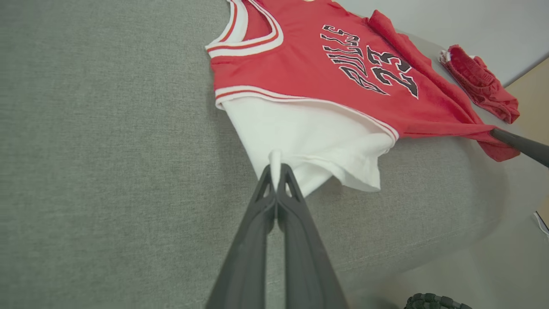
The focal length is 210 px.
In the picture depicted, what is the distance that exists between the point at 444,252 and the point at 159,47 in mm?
371

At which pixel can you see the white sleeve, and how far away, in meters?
[309, 142], 0.150 meters

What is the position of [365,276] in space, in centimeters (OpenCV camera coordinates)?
(8.4, 11.5, 18.4)

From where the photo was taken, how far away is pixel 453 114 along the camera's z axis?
0.293 meters

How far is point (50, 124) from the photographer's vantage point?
0.130 m

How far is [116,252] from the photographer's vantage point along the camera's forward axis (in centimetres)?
12.1

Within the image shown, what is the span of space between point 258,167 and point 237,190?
0.036 meters

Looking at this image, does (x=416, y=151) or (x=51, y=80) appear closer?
(x=51, y=80)

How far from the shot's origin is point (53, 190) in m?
0.118

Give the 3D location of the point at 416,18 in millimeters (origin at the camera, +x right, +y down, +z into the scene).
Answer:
(475, -429, 668)

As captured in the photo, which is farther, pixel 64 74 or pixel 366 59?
pixel 366 59

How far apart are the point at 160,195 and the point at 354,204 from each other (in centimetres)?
15.9

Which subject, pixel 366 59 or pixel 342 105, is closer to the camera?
pixel 342 105

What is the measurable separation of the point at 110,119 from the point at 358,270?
0.230 m

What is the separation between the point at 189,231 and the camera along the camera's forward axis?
13.7cm

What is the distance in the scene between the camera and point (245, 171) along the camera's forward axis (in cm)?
16.2

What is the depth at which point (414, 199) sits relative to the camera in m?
0.222

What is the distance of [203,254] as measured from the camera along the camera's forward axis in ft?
0.448
